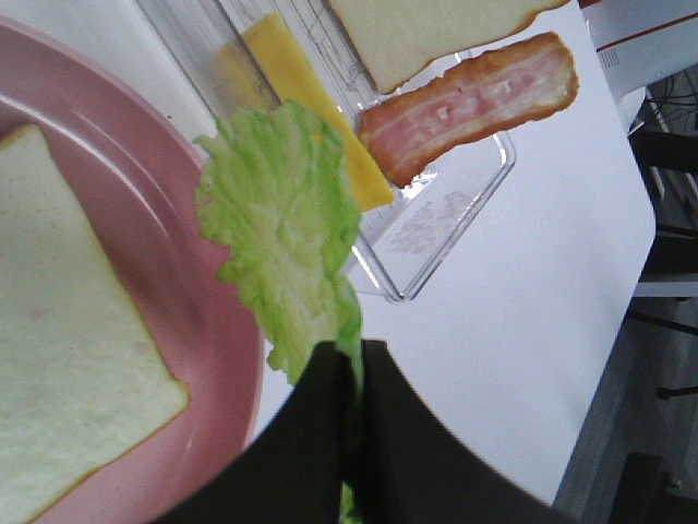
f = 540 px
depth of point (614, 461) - 2101mm.
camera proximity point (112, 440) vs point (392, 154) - Point (112, 440).
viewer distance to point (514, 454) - 372mm.
